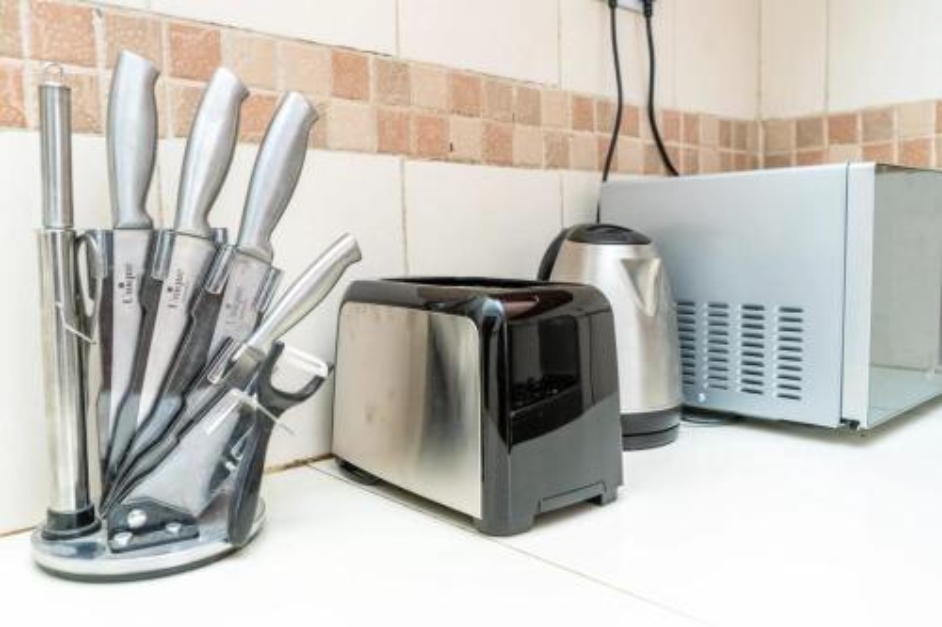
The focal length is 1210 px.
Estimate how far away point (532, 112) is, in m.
1.300
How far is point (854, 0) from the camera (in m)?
1.544
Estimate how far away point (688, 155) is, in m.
1.545
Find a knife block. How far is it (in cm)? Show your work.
Location: (74, 456)
Opposite edges: (55, 234), (172, 573)
Apparent size = √((172 - 55)² + (573 - 234)²) = 359 px
Actual size ≈ 25.4 cm
Distance = focal length × actual size / apparent size = 1210 × 25.4 / 359 = 85.6 cm
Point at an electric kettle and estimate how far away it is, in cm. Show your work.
Location: (632, 322)
Opposite edges: (596, 225), (671, 441)
Apparent size = √((671 - 596)² + (441 - 225)²) = 229 px
Actual size ≈ 21.6 cm
Distance = focal length × actual size / apparent size = 1210 × 21.6 / 229 = 114.1 cm
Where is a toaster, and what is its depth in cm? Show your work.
Location: (481, 396)
Opposite edges: (338, 354), (620, 434)
Apparent size = √((620 - 338)² + (434 - 354)²) = 293 px
Actual size ≈ 22.7 cm
Distance = focal length × actual size / apparent size = 1210 × 22.7 / 293 = 93.7 cm
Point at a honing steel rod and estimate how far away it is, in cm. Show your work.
Location: (61, 326)
Opposite edges: (53, 81), (68, 533)
Apparent size = √((68 - 53)² + (533 - 81)²) = 452 px
Actual size ≈ 31.7 cm
Distance = focal length × actual size / apparent size = 1210 × 31.7 / 452 = 84.9 cm
